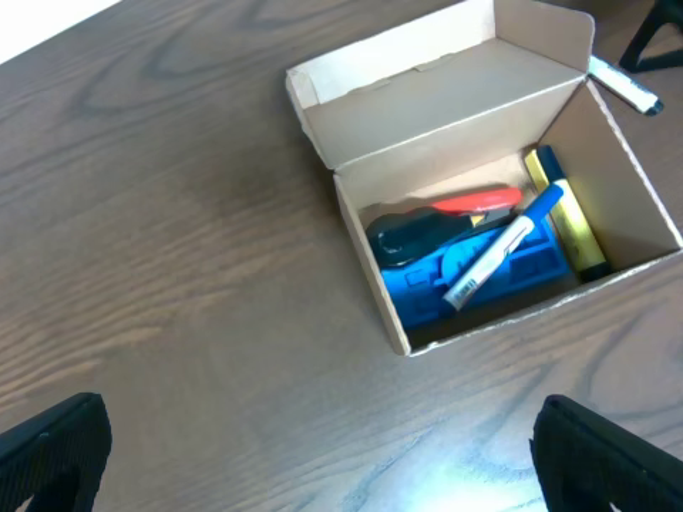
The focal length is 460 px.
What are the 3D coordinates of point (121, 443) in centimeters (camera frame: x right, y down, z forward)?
(-19.0, 16.1, 38.6)

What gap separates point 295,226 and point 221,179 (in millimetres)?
87

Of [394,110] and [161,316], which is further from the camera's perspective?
[161,316]

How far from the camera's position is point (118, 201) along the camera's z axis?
0.44 metres

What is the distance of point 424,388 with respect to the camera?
0.39 m

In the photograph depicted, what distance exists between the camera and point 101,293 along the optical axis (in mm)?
416

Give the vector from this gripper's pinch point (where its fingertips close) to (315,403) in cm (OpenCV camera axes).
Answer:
(-1.6, 9.0, 29.2)

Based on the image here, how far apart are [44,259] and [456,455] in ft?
1.35

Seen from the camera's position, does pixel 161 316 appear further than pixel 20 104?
No

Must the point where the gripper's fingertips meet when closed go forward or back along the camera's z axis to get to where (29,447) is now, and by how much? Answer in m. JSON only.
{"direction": "back", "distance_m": 0.026}

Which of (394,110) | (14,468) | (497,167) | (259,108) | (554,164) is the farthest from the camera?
(259,108)

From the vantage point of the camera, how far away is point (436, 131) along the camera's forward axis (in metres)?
0.32

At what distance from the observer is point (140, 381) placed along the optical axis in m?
0.40

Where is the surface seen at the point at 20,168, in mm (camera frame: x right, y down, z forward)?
(-327, -89, 450)

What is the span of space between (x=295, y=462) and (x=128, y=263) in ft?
0.77

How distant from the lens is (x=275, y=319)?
403 millimetres

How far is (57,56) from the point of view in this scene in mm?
477

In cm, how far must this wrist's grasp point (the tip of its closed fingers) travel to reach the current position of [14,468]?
5.2

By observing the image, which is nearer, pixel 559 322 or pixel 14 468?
pixel 14 468

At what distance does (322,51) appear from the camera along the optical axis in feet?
1.51

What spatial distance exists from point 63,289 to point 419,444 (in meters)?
0.35

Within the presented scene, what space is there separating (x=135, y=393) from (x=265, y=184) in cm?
22.0

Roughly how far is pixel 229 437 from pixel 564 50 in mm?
400

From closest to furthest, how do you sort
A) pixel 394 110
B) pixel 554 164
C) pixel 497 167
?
pixel 394 110
pixel 554 164
pixel 497 167

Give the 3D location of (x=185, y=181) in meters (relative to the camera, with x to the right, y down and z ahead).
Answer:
(-0.150, -0.072, 0.437)

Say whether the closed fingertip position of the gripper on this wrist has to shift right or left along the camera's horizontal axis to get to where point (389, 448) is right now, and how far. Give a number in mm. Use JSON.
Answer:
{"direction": "right", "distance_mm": 44}

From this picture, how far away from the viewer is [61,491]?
8.0cm
